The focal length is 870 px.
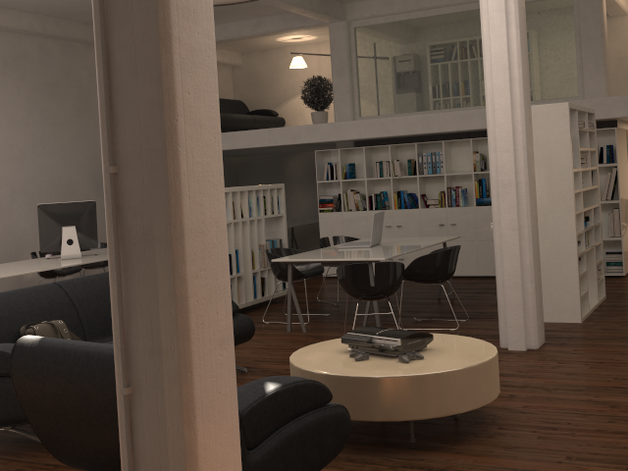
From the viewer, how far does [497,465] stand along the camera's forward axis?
5.88m

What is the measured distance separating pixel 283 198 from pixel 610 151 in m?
5.49

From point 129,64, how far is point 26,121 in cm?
1339

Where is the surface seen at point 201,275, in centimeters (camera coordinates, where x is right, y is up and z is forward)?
(-48, -17, 374)

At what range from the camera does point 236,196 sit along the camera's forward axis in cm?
1296

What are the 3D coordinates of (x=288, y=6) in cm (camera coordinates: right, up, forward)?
(-44, 402, 1505)

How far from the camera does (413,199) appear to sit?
1610 cm

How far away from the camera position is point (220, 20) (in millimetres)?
17662

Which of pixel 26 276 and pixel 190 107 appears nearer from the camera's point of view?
pixel 190 107

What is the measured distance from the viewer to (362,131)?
52.3ft

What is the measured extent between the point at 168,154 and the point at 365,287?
6324 millimetres

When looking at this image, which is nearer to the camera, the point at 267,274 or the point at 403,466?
the point at 403,466

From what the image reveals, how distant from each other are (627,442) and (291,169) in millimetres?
16461

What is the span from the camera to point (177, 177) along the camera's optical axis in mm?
3609

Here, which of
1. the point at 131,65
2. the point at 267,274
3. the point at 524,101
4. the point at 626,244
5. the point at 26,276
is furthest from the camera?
the point at 26,276

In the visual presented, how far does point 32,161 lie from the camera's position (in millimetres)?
16257

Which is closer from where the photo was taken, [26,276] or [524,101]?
[524,101]

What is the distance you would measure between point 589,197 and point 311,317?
432 cm

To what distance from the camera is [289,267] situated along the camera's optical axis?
11230 millimetres

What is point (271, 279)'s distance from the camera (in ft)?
45.5

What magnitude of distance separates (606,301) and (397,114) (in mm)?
6013

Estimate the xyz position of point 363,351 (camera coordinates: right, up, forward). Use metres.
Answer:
(0.38, -0.89, 6.78)

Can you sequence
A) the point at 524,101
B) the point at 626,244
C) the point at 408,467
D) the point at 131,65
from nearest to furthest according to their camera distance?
the point at 131,65, the point at 408,467, the point at 524,101, the point at 626,244
